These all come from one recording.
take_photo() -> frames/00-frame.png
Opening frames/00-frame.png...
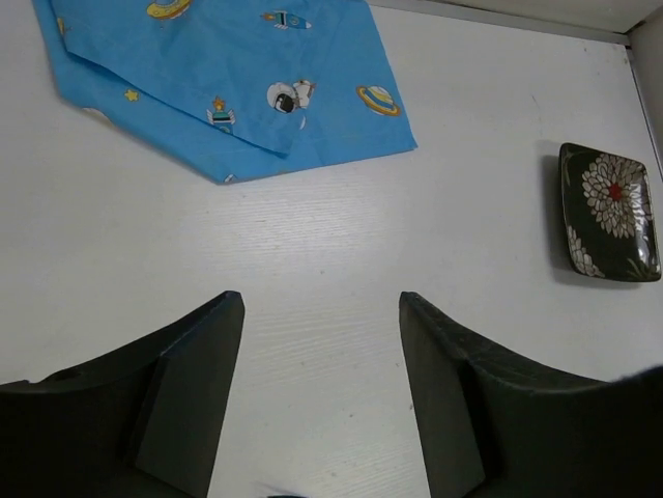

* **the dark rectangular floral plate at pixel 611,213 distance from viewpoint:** 583 mm.
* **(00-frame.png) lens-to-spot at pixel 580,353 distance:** 543 mm.
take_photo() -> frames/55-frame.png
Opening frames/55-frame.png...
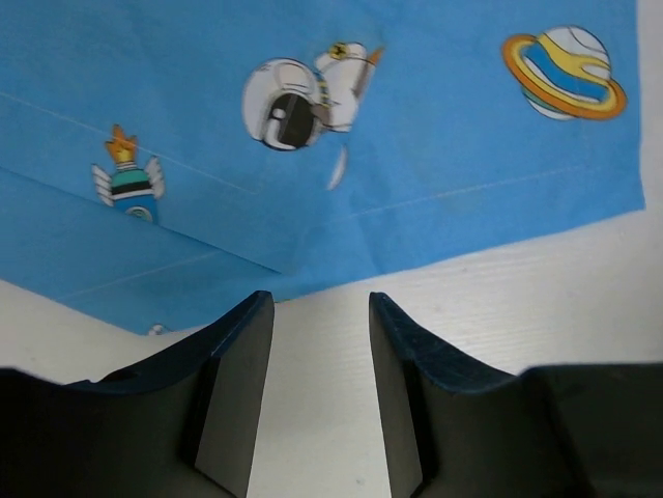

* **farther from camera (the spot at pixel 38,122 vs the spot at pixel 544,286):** The spot at pixel 544,286.
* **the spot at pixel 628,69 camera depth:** 174 mm.
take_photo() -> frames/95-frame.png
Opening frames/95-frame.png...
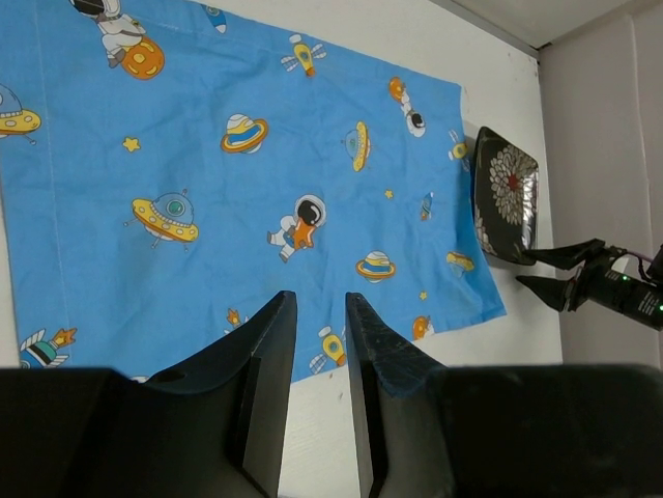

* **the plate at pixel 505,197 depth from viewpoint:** 665 mm.
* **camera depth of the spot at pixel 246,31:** 390 mm.
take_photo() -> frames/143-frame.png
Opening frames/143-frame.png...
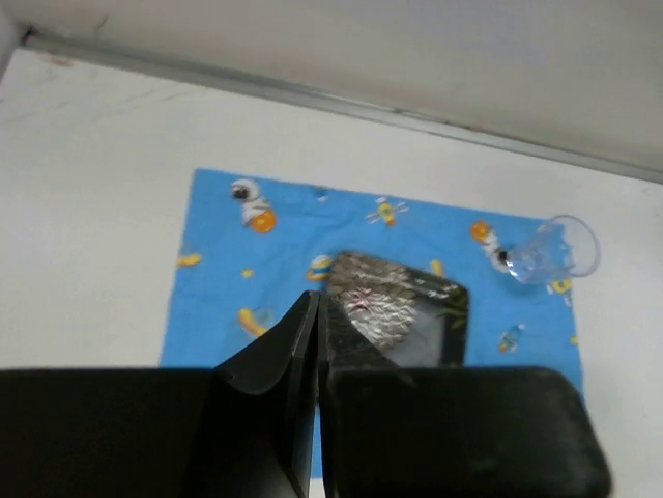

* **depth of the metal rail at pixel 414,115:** 634 mm.
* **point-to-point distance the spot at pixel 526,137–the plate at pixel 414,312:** 375 mm.
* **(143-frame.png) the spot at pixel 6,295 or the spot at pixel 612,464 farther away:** The spot at pixel 612,464.
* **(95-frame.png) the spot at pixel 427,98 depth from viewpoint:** 564 mm.
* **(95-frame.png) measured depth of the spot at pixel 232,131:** 373 mm.
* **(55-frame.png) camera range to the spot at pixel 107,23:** 156 mm.
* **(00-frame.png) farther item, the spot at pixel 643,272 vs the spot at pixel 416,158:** The spot at pixel 643,272.
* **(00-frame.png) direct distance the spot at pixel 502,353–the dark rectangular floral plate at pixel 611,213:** 621 mm.
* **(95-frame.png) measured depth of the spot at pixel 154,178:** 330 mm.
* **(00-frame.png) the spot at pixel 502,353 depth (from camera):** 88 mm.
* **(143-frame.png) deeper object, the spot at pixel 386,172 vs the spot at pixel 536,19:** The spot at pixel 386,172.
